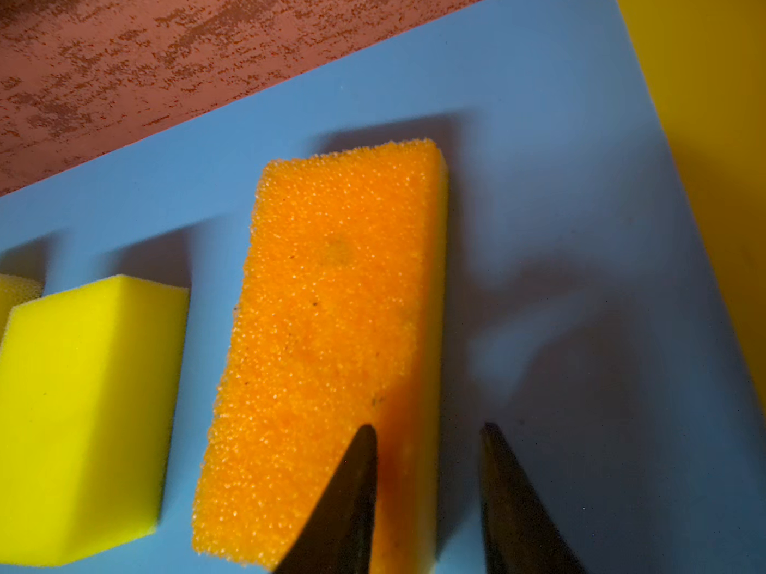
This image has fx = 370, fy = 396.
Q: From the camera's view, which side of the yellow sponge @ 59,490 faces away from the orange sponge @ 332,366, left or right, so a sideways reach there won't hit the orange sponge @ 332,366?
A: Left
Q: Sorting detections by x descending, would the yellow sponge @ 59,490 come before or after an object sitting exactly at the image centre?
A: After
